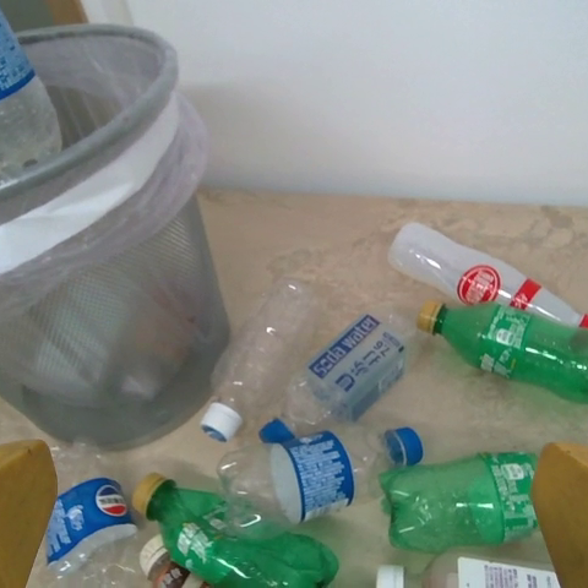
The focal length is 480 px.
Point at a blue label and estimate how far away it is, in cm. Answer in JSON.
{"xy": [319, 456], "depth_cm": 34.2}
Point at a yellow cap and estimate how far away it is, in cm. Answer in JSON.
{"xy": [143, 490], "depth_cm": 36.6}
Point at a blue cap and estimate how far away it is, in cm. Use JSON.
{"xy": [403, 441], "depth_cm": 37.2}
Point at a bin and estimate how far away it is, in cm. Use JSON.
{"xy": [60, 278], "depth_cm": 27.5}
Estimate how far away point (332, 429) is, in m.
0.37
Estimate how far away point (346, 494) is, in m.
0.34
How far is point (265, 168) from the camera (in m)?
0.69
